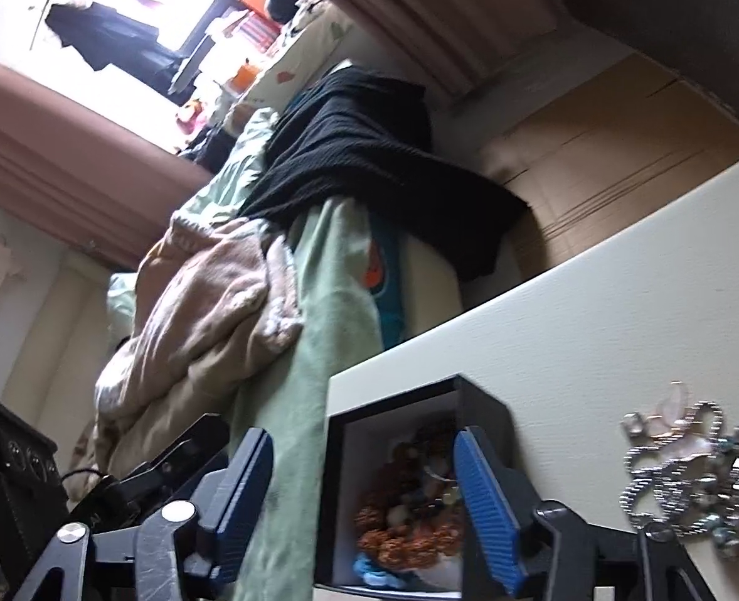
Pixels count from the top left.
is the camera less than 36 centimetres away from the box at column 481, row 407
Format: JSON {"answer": true}
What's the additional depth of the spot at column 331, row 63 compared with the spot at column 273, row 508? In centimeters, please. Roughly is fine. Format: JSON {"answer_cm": 99}
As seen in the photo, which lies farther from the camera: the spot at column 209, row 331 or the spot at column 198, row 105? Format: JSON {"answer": "spot at column 198, row 105"}
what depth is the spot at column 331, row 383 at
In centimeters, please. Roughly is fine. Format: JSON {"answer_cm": 36}
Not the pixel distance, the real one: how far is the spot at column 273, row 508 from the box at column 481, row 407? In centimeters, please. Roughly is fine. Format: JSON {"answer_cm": 25}
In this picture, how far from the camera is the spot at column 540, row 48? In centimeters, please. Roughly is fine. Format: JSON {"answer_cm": 115}
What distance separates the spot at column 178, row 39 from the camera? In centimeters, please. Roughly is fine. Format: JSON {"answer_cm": 182}
